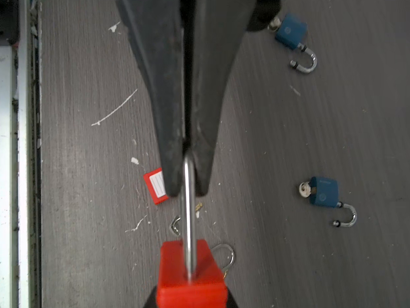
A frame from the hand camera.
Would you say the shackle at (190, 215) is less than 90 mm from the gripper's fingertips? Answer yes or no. Yes
